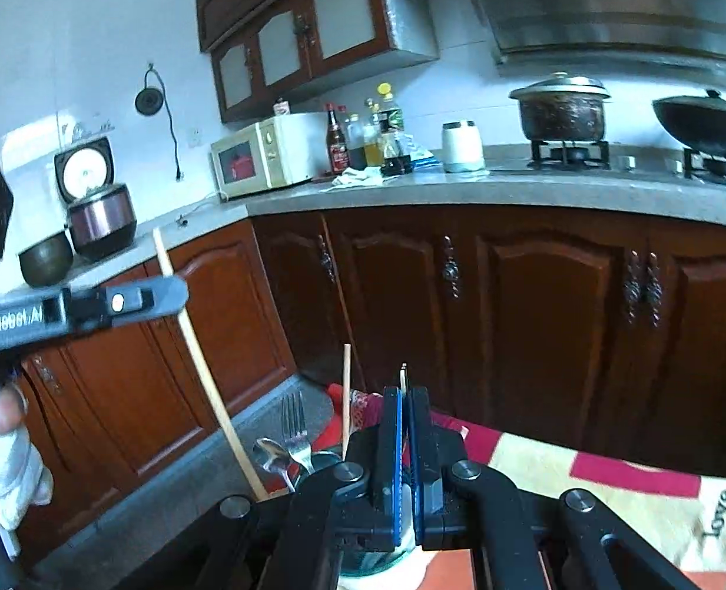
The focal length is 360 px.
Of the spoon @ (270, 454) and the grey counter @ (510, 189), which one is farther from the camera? The grey counter
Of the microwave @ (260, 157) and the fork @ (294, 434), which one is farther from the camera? The microwave
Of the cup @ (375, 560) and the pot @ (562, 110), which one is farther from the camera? The pot
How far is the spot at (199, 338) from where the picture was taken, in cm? 110.2 centimeters
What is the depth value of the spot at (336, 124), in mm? 1193 millimeters
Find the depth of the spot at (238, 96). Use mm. 1453 millimeters
